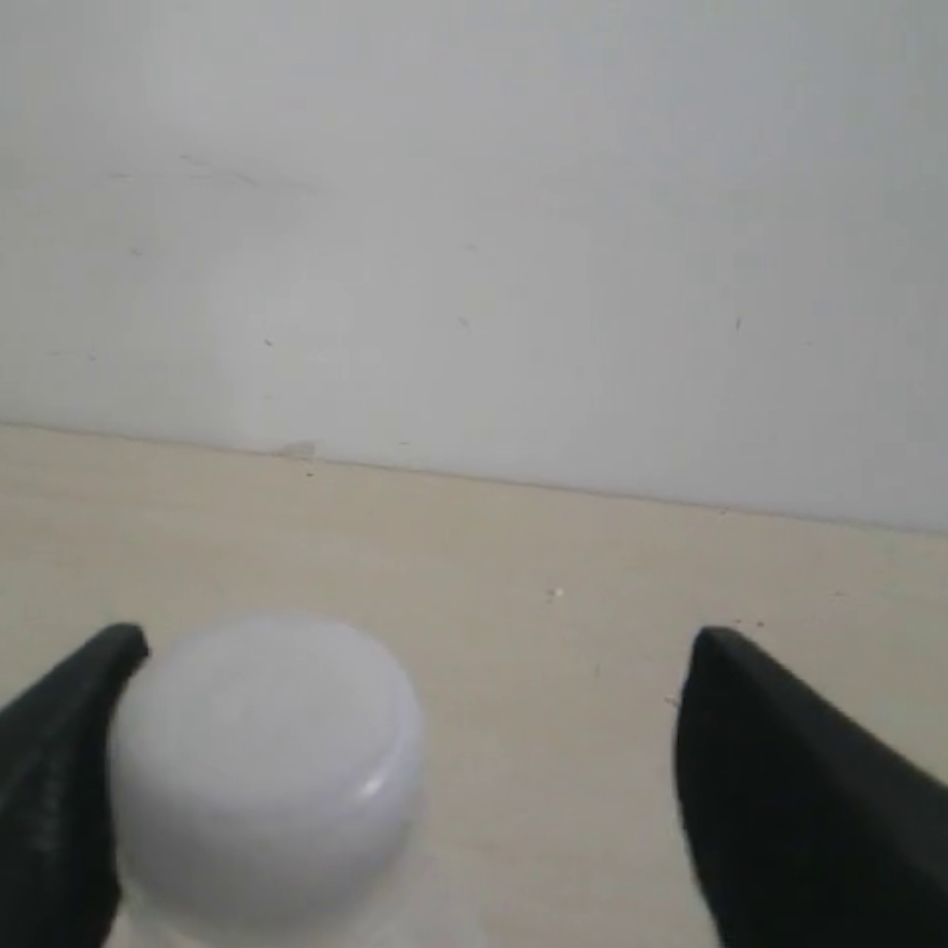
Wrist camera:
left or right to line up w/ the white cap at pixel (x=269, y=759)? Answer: left
